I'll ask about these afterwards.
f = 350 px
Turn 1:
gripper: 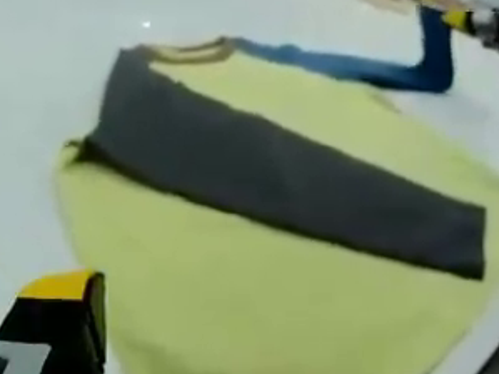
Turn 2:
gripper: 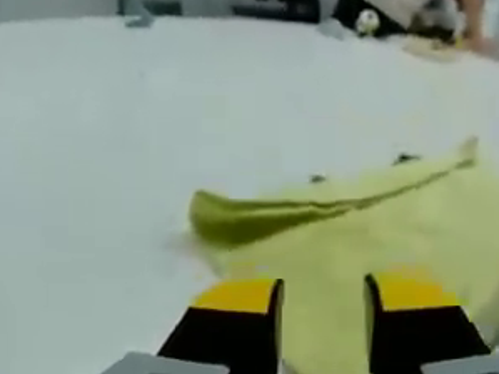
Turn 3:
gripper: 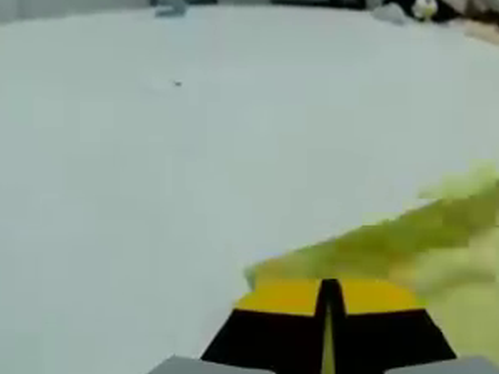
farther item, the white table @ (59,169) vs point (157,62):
Point (157,62).
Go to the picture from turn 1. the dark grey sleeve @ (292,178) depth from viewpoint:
26.8 cm.
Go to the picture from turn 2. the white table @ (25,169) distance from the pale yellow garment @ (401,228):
33.9 cm.
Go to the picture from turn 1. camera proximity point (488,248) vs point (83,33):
Point (488,248).
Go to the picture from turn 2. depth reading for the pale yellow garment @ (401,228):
27.7 cm.
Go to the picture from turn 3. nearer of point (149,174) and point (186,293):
Point (186,293).
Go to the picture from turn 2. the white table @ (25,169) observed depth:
28.6 cm.
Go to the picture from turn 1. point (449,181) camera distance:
29.1 cm.
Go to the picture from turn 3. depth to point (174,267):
15.7 cm.
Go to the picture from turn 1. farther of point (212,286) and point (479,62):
Point (479,62).
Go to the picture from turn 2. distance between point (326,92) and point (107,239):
43.3 cm.
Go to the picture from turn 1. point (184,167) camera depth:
25.9 cm.
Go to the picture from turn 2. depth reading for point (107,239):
24.0 cm.
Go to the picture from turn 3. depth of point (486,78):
44.7 cm.
